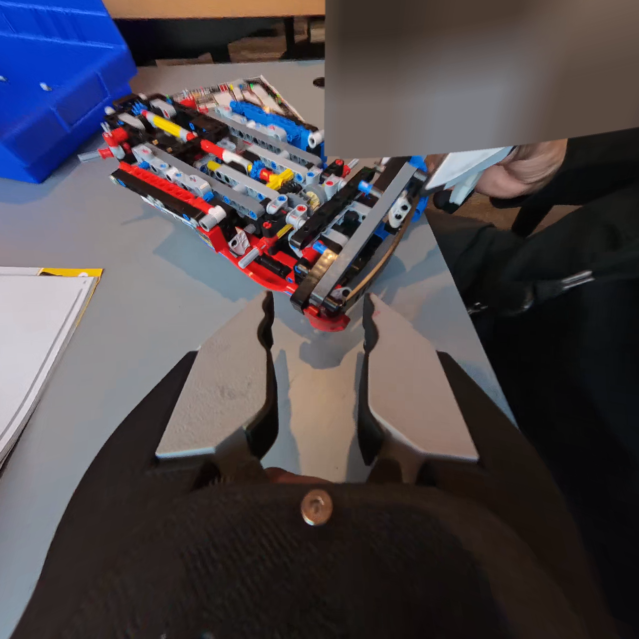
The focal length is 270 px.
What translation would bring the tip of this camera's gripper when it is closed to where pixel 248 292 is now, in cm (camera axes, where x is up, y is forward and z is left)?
(0.7, 7.0, 5.9)

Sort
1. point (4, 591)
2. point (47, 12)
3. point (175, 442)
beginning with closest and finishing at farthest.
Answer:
point (175, 442) < point (4, 591) < point (47, 12)

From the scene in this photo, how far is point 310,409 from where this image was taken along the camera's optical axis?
179 millimetres

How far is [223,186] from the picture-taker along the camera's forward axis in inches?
7.09

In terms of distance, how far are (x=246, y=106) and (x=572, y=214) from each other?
284 millimetres

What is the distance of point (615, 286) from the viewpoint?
169 mm

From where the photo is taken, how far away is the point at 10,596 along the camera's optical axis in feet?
0.44

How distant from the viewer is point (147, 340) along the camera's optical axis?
0.20 meters

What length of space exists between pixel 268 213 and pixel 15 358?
208 mm

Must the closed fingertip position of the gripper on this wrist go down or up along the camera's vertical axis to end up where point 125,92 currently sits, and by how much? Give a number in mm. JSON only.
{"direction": "up", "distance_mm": 273}

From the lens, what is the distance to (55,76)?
0.36m

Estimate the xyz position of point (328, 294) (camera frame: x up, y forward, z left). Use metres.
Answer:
(0.013, 0.138, -0.005)

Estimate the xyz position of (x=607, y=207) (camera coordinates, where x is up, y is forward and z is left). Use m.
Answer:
(0.080, 0.191, -0.205)

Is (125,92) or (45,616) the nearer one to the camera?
(45,616)

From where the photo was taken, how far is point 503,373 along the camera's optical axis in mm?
213

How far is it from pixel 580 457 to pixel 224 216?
0.888ft

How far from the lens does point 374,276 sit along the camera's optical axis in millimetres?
156

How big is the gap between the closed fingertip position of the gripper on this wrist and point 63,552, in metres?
0.13

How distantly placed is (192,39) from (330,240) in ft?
1.62

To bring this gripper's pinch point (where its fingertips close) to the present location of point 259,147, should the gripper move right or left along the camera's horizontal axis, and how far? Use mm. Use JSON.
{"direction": "left", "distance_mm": 46}

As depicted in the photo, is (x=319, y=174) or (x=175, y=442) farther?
(x=319, y=174)

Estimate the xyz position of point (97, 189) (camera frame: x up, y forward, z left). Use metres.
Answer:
(0.135, 0.278, 0.231)

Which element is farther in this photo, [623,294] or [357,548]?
[623,294]

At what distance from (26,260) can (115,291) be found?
0.09 metres

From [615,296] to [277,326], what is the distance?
0.726ft

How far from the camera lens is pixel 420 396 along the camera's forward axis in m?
0.08

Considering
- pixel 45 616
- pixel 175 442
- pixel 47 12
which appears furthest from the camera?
pixel 47 12
